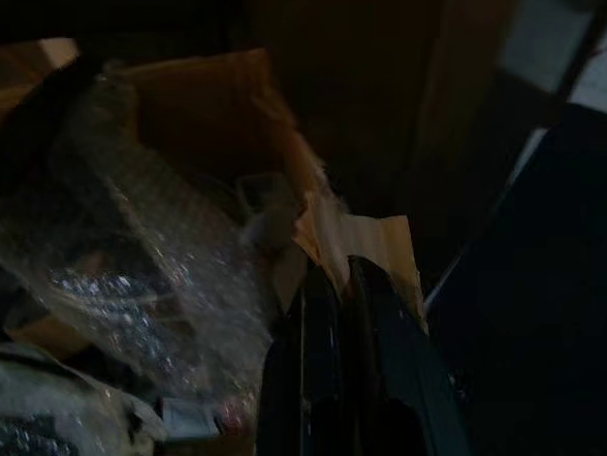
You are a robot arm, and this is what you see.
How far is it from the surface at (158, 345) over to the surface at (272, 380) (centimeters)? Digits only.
16.7
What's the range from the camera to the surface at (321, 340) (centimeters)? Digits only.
7.8
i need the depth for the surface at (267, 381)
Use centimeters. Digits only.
7.3
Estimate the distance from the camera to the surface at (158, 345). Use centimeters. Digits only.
22.1
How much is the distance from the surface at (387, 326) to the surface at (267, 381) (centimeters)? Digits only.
2.4
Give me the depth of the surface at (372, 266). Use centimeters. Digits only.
10.2
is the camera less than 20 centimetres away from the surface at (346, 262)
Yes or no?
yes
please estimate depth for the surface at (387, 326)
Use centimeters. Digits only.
8.0
